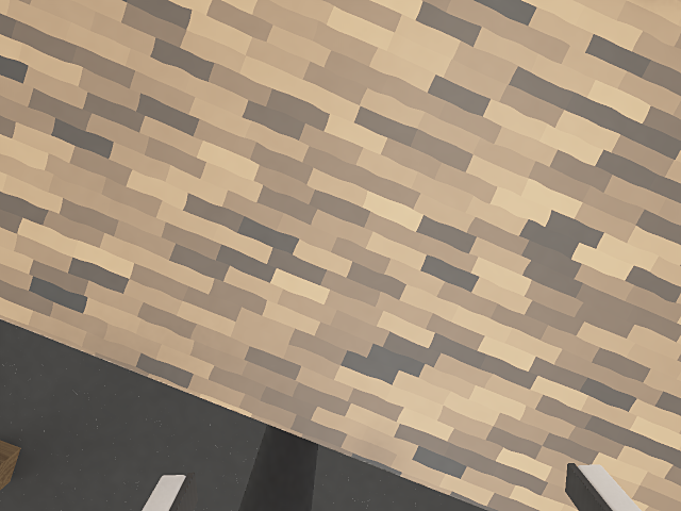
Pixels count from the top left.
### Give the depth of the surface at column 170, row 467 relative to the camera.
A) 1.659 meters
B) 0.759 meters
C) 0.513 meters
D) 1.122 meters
D

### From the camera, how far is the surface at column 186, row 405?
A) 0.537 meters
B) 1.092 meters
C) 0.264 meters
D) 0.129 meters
B

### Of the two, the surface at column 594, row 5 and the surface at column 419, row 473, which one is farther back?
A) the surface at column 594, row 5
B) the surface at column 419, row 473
B

